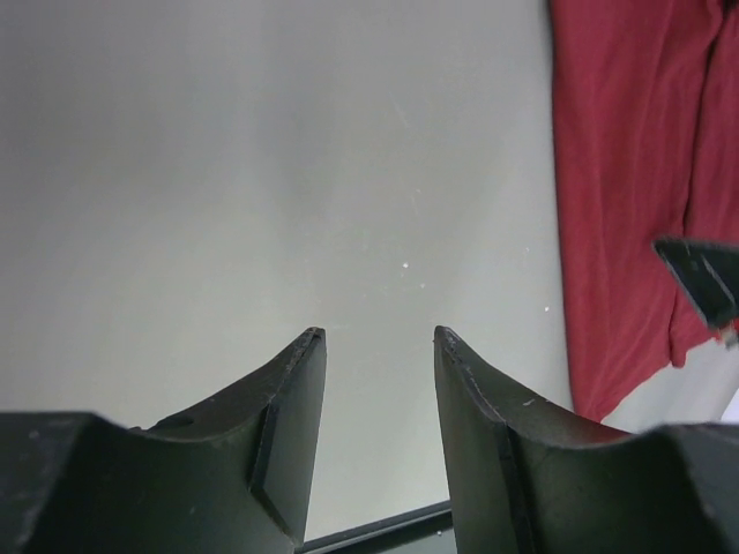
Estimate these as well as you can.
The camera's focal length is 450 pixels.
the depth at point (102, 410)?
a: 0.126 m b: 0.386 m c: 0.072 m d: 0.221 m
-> d
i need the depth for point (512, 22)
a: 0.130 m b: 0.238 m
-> b
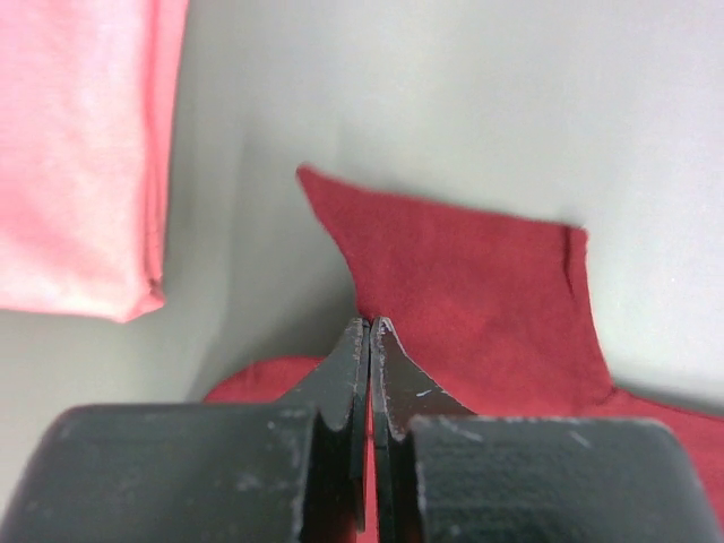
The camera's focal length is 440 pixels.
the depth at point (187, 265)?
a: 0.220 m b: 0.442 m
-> a
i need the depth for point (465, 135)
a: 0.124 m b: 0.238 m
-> b
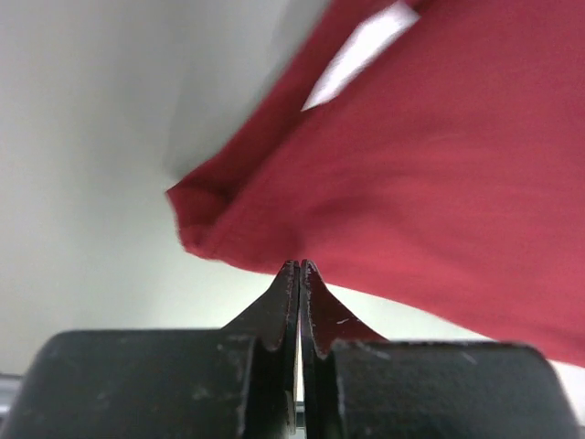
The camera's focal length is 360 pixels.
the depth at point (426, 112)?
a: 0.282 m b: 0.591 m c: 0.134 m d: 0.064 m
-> c
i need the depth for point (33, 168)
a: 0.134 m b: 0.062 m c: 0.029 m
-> a
